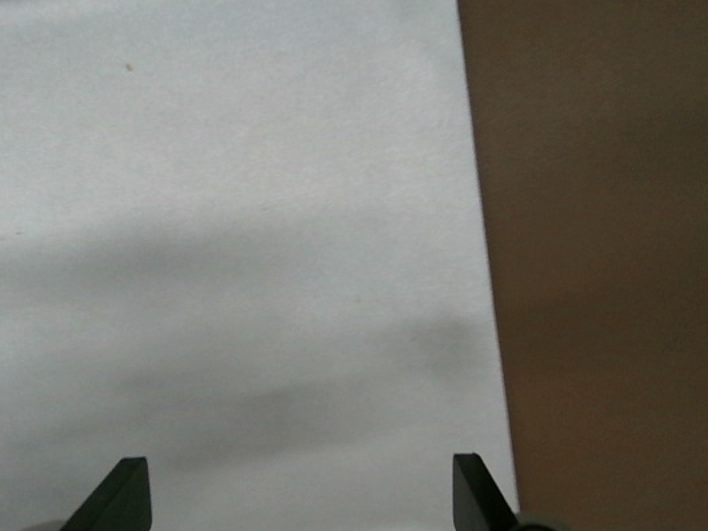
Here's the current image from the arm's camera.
Question: the depth at the spot at pixel (x=218, y=299)?
Answer: 0.249 m.

Question: Between the spot at pixel (x=218, y=299) and the spot at pixel (x=510, y=19), what's the distance?
Answer: 0.187 m.

Question: At what distance from the camera does the spot at pixel (x=470, y=200) appear?
Answer: 0.247 m.

Question: What is the distance between the camera and the spot at pixel (x=486, y=40)?
Answer: 0.237 m.

Question: Estimate how far from the lens the spot at pixel (x=283, y=431) is.
Answer: 0.261 m.

Question: How much is the distance from the spot at pixel (x=142, y=170) to the spot at pixel (x=470, y=200)?
Answer: 0.155 m.

Question: How long would a straight line from the spot at pixel (x=283, y=431) to the spot at pixel (x=486, y=40) be?
Answer: 0.211 m.

Question: Depth to the spot at pixel (x=682, y=294), please.
Answer: 0.260 m.

